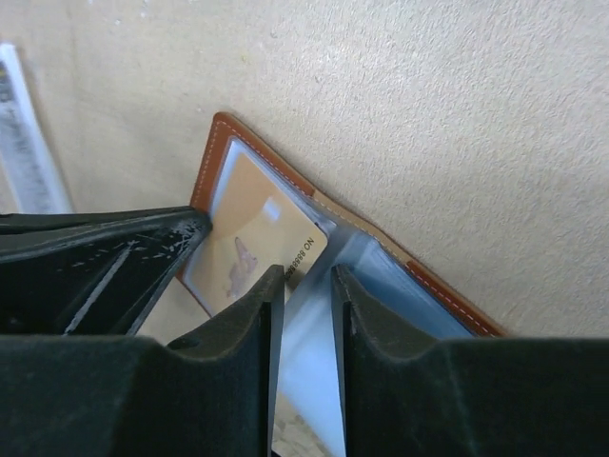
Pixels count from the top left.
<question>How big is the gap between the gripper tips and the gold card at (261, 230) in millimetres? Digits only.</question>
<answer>28</answer>
